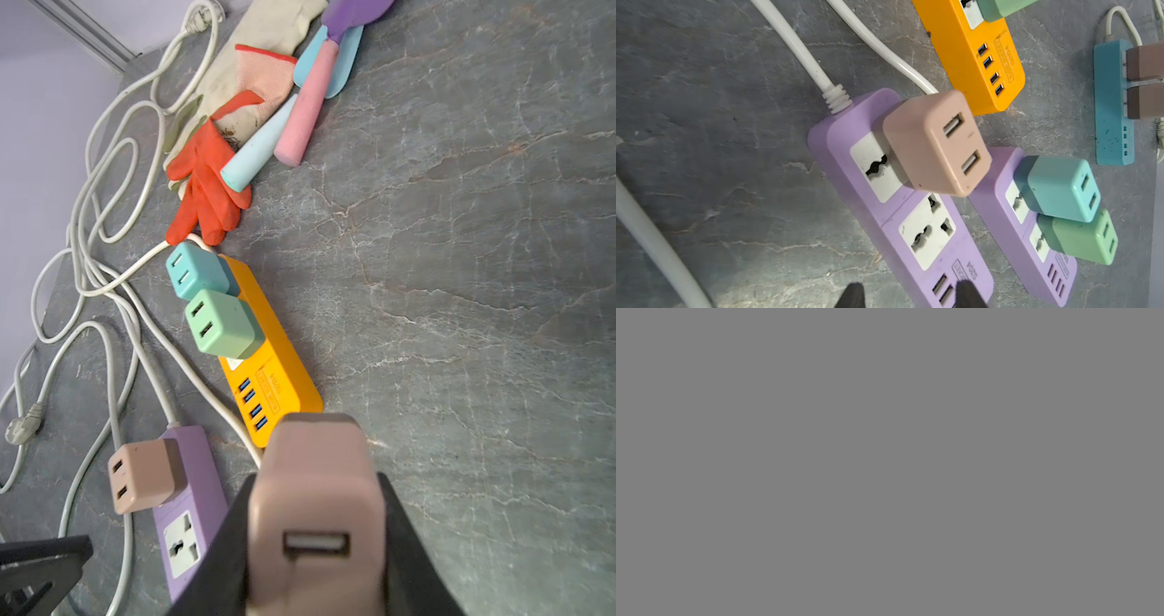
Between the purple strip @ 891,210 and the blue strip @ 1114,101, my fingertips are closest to the purple strip.
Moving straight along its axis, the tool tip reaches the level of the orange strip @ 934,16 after 14.3 centimeters.
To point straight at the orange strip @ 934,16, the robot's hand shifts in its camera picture up.
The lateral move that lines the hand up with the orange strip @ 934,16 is 2.4 centimeters to the right.
